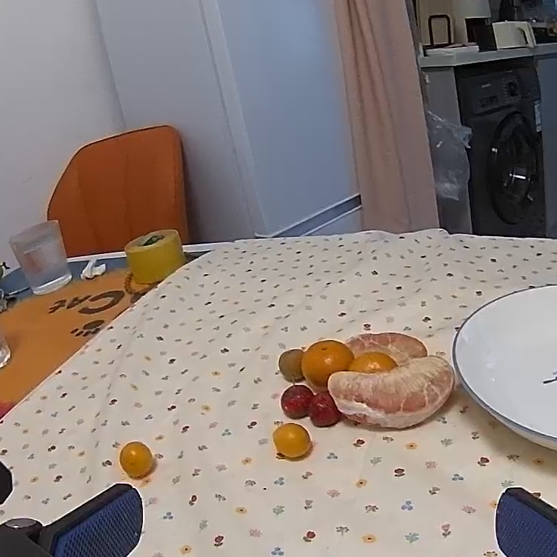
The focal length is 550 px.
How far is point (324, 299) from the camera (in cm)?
57.4
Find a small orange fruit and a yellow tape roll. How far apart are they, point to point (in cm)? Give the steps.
Small orange fruit: pixel (323, 358), depth ≈ 42.6 cm
Yellow tape roll: pixel (154, 255), depth ≈ 71.5 cm
Gap across the image ≈ 26.4 cm
Depth gap = 71.5 - 42.6 = 28.9 cm
Straight-line distance = √(gap across the image² + depth gap²) = √(26.4² + 28.9²) = 39.1 cm
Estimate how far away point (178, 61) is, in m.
1.124
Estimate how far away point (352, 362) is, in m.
0.421
